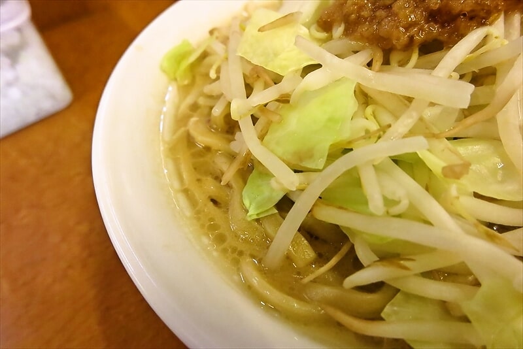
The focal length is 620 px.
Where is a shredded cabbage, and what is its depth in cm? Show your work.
Position in the image: (312, 125)
Opposite edges: (280, 157), (354, 81)
Apparent span = √((354 - 280)² + (157 - 81)²) = 106 px
Physical span ≈ 3.8 cm
Depth = focal length × physical span / apparent span = 620 × 3.8 / 106 = 22.2 cm
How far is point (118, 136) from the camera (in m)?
0.252
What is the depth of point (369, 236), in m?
0.210
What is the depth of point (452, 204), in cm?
20.4
